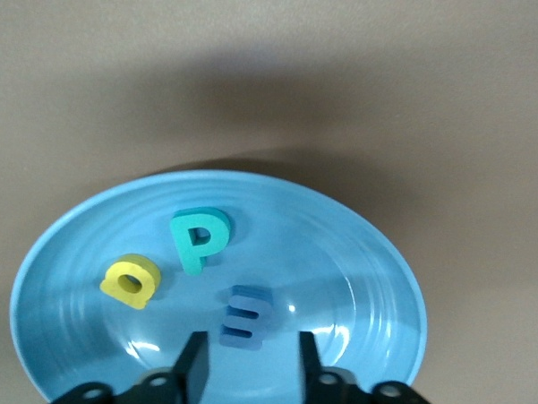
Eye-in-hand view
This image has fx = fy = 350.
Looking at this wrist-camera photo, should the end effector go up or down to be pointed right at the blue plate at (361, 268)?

Up

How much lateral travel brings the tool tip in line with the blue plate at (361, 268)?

Right 5.2 cm

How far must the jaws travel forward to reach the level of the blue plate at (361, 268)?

0.6 cm

